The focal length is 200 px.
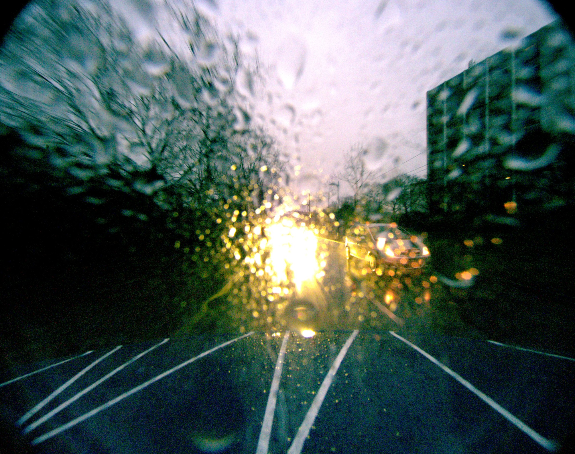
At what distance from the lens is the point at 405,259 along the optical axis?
6587 millimetres

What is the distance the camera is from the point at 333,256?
34.8ft

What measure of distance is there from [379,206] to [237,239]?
4809cm

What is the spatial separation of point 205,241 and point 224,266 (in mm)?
3544

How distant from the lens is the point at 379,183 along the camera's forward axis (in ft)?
168

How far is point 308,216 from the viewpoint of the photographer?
4702cm

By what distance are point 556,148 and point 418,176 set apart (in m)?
17.9

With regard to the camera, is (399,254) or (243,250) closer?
(399,254)

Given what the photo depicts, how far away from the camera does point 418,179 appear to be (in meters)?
41.8

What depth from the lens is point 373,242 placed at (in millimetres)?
7353

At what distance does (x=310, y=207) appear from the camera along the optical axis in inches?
1645

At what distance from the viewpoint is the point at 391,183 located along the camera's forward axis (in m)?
26.8

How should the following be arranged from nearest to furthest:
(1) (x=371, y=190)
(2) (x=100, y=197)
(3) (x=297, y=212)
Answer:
1. (2) (x=100, y=197)
2. (1) (x=371, y=190)
3. (3) (x=297, y=212)

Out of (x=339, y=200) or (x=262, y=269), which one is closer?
(x=262, y=269)

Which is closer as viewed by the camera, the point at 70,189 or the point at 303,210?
the point at 70,189

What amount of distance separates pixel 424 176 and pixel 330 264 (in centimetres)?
4351

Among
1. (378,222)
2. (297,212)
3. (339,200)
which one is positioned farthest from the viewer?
(297,212)

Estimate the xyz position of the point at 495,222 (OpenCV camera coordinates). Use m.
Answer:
(26.80, -0.87, 26.10)

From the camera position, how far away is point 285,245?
15.0 m

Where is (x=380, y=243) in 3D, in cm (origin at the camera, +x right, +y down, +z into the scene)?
(315, 47, 693)

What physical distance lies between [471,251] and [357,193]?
8.58m

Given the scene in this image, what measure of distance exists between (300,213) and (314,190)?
20360 mm

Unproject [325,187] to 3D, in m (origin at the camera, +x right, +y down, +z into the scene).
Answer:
(4.90, -5.50, 26.55)
